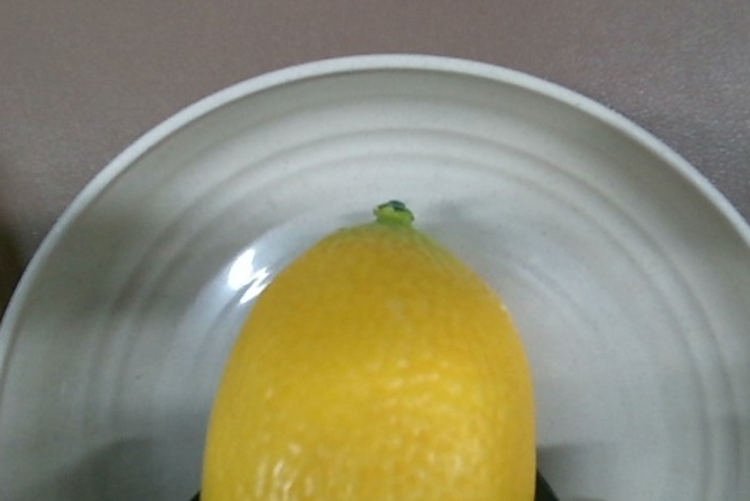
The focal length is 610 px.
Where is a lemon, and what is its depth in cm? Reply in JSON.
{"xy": [370, 459], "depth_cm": 9.9}
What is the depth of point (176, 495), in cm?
15.9
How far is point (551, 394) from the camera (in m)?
0.156
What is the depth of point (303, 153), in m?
0.147
